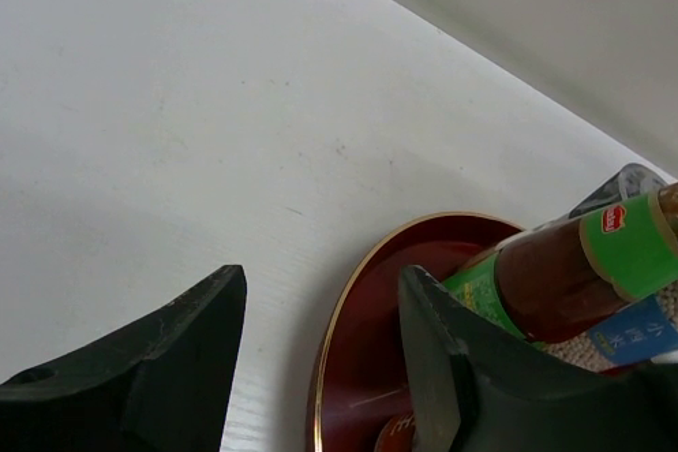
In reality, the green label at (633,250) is 3.1 centimetres wide.
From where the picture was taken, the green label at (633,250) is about 20.5 centimetres away.
